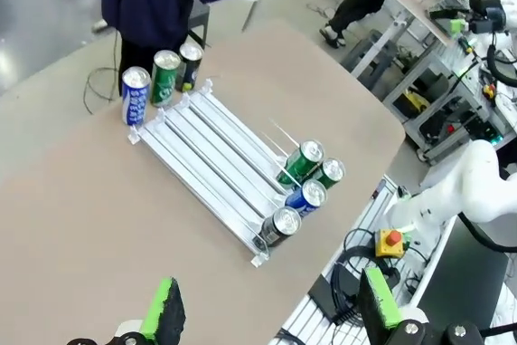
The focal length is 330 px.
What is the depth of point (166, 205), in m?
0.63
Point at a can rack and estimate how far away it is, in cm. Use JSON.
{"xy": [219, 158], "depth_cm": 70.4}
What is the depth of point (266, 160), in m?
0.74
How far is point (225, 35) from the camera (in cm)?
216.0
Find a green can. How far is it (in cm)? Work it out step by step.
Pixel: (329, 172)
Edges: (320, 164), (337, 181)
Size in the image = sqrt((337 - 320)**2 + (181 - 164)**2) = 24 px
True size ~ 4.5 cm
Distance = focal length * true size / size in the image = 330 * 4.5 / 24 = 61.9 cm
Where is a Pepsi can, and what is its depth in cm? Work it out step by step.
Pixel: (309, 198)
Edges: (296, 208), (322, 185)
Size in the image = sqrt((322 - 296)**2 + (208 - 185)**2) = 35 px
True size ~ 6.5 cm
Distance = focal length * true size / size in the image = 330 * 6.5 / 35 = 61.3 cm
